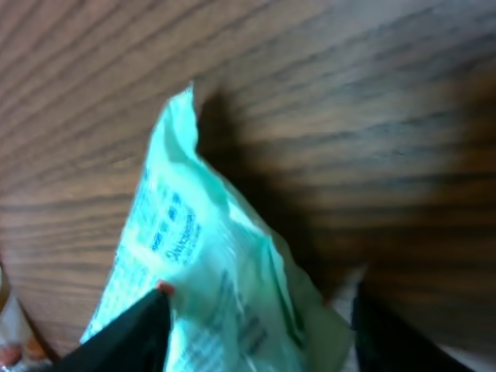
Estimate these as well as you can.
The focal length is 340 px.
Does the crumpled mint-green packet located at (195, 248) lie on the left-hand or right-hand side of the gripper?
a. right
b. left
b
